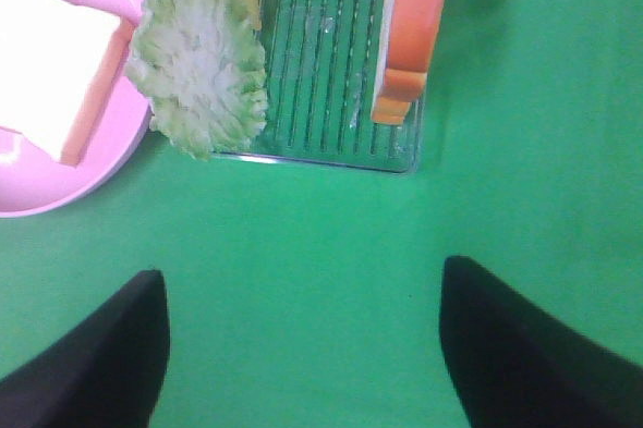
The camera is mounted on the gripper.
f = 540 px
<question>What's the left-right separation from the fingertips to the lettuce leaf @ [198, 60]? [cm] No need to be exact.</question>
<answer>Something like 5 cm left.</answer>
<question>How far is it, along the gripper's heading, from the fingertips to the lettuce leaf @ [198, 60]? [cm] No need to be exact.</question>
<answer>That'd be 20 cm.</answer>
